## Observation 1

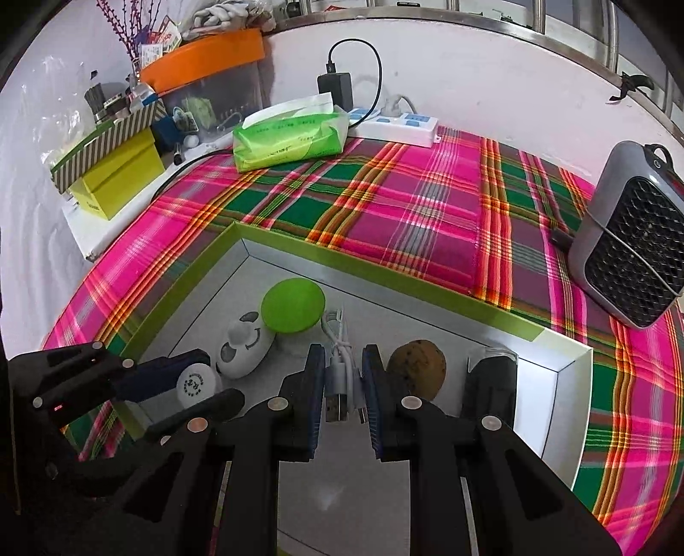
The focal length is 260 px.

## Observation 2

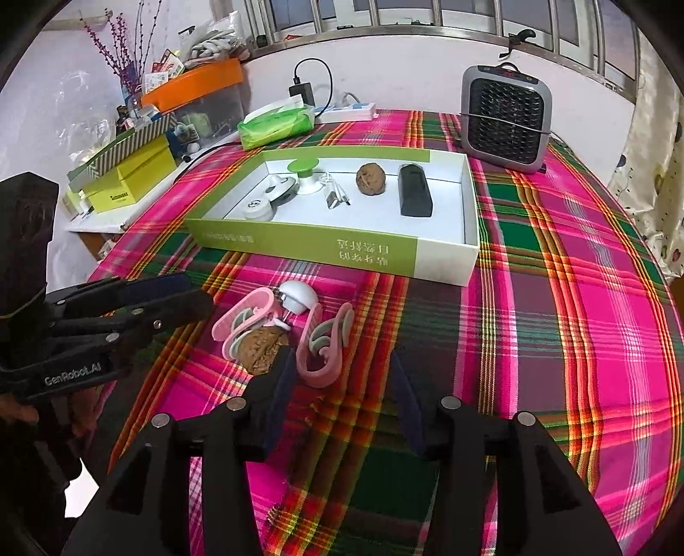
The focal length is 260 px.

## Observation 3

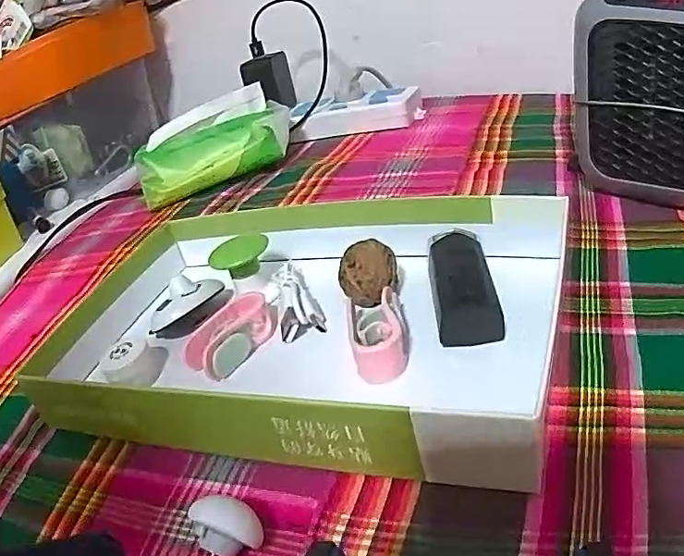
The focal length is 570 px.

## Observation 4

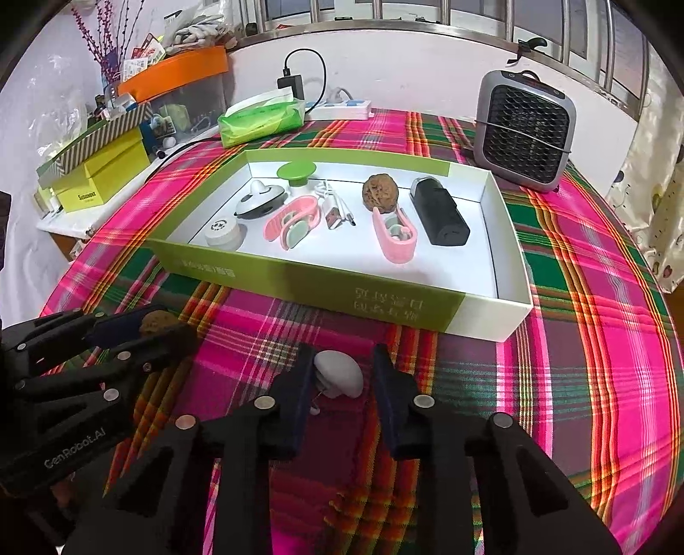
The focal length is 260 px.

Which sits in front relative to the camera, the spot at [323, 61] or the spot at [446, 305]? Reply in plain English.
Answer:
Looks like the spot at [446, 305].
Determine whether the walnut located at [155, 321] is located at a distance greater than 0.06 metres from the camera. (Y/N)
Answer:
Y
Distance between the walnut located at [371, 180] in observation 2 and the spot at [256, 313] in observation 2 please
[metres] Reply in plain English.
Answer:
It comes to 0.157 metres.
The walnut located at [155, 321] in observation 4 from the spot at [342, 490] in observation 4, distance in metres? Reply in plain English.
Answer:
Estimated: 0.130 metres.
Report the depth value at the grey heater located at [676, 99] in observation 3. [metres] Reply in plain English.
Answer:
0.266 metres, roughly.
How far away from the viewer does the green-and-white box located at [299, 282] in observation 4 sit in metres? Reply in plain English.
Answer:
Its depth is about 0.132 metres.
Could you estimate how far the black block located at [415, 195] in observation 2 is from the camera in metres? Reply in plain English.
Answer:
0.202 metres from the camera.
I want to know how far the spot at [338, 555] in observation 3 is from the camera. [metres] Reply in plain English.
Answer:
Its depth is about 0.104 metres.
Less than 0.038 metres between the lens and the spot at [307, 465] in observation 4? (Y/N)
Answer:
N
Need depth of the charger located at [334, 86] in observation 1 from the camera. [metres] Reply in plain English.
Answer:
The charger located at [334, 86] in observation 1 sits about 0.295 metres away.
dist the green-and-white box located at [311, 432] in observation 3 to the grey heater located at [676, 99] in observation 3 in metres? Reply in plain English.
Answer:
That's roughly 0.259 metres.
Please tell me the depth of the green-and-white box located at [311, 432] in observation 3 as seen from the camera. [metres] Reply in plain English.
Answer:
0.181 metres from the camera.
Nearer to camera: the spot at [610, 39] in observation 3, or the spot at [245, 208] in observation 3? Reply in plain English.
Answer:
The spot at [610, 39] in observation 3, I think.
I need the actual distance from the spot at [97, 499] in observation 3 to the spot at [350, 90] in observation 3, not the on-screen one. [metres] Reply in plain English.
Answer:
My estimate is 0.467 metres.
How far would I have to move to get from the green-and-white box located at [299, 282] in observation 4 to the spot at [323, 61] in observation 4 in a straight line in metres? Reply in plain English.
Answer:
Best guess: 0.569 metres.
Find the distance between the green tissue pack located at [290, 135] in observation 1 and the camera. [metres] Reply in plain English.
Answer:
Depth: 0.268 metres.
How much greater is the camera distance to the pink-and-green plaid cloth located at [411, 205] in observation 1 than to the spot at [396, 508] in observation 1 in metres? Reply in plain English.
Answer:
Roughly 0.129 metres.
